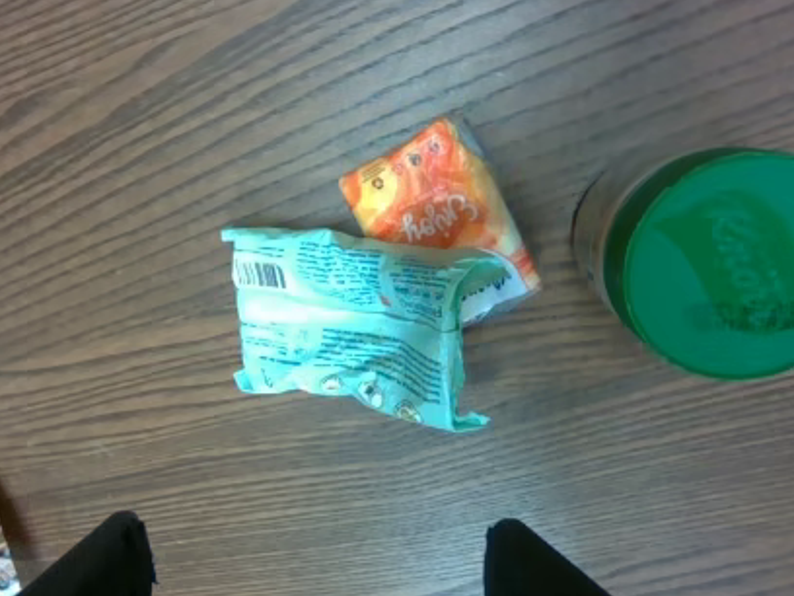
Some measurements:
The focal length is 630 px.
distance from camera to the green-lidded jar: 6.9 inches
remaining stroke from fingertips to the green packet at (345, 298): 6.2 inches
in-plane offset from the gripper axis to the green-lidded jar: 4.3 inches right, 0.7 inches up
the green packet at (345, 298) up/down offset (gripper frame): 1.0 inches down
